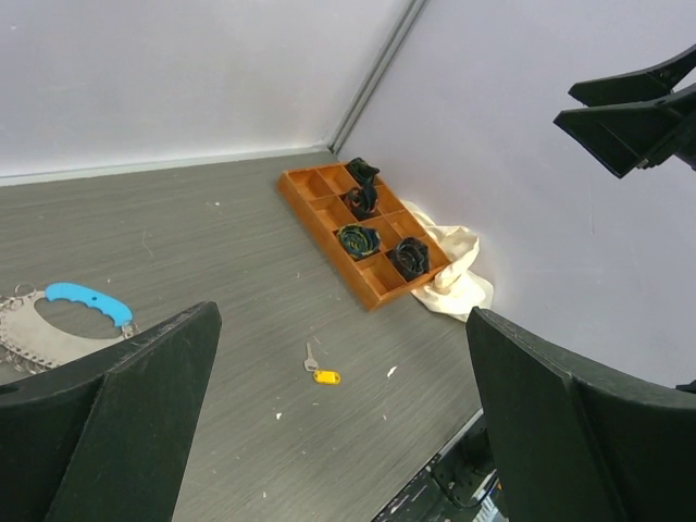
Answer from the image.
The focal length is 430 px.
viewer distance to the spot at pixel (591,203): 80cm
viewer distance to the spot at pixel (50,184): 68cm
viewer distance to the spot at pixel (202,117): 82cm
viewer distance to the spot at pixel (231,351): 65cm
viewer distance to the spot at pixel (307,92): 95cm
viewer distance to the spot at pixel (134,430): 9cm
